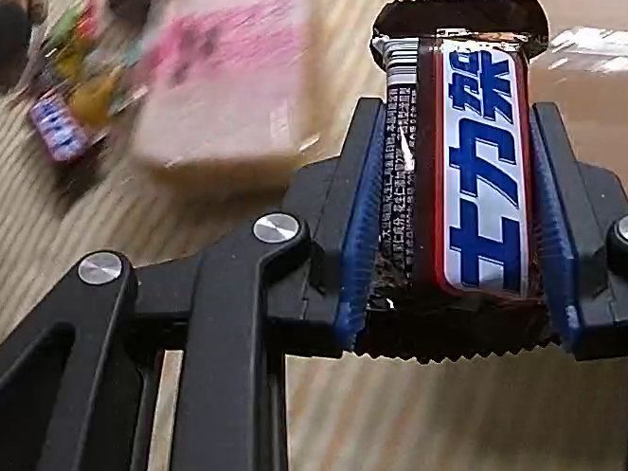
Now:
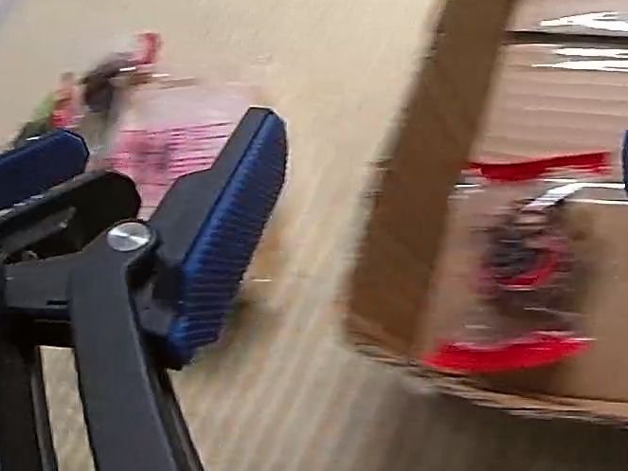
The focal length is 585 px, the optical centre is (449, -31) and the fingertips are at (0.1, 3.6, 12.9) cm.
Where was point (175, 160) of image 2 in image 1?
[223, 42]
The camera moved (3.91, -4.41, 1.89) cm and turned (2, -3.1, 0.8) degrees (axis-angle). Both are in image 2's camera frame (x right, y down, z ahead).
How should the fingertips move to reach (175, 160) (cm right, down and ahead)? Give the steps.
In image 1: (223, 42)
Lens distortion: too large to triangulate
Estimated depth ~ 22.9 cm
Right of the camera ~ -12.2 cm
Down from the camera ~ 8.5 cm
Offset = (right, down, depth) - fingertips = (-12.2, 8.5, 22.9) - (0.1, 3.6, 12.9) = (-12.3, 4.9, 10.0) cm
If I closed now, would that point be between the fingertips? no
